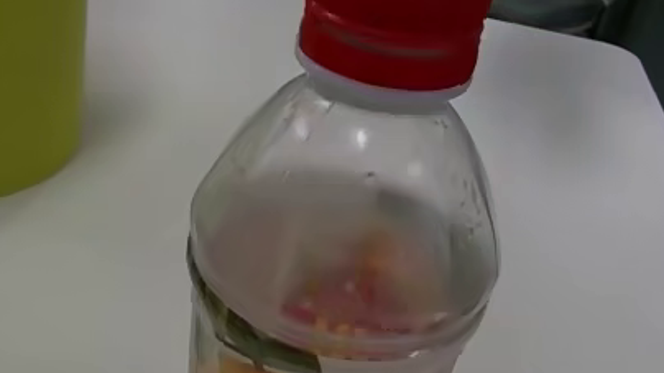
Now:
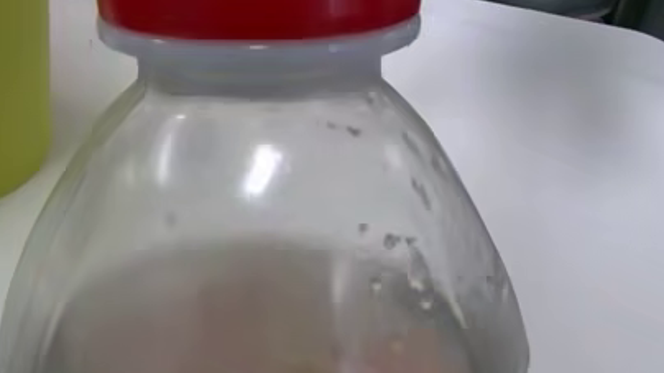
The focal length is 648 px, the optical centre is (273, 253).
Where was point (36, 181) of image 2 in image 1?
[72, 168]
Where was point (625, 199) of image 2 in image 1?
[589, 190]
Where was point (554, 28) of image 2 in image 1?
[532, 40]
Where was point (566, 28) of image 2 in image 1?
[543, 40]
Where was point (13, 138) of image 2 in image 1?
[55, 130]
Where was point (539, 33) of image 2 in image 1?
[518, 44]
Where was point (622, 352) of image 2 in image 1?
[579, 314]
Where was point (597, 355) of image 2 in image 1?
[558, 316]
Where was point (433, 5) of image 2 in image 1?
hidden
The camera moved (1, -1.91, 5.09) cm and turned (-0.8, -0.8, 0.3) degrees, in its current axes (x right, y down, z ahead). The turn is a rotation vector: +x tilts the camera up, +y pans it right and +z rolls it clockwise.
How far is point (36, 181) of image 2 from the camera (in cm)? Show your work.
Same point in image 1: (72, 168)
Lens distortion: small
With the camera's turn undone = (72, 168) rotated by (0.8, 0.8, -0.3) degrees = (81, 160)
Parallax in x = 81 − 36 = 45 px
Pixels from centre = 81 − 273 = -192 px
Depth = (focal length × move right − pixels from centre × move ahead) ÷ parallax = (648 × 1 − (-192) × 5.09) ÷ 45 = (648 − (-977.28)) ÷ 45 = 1625.28 ÷ 45 = 36.1 cm
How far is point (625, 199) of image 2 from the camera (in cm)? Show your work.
Same point in image 1: (589, 190)
Lens distortion: small
With the camera's turn undone = (589, 190) rotated by (0.8, 0.8, -0.3) degrees = (600, 179)
Parallax in x = 600 − 625 = -25 px
Pixels from centre = 600 − 273 = 327 px
Depth = (focal length × move right − pixels from centre × move ahead) ÷ parallax = (648 × 1 − 327 × 5.09) ÷ (-25) = (648 − 1664.43) ÷ (-25) = -1016.43 ÷ (-25) = 40.7 cm
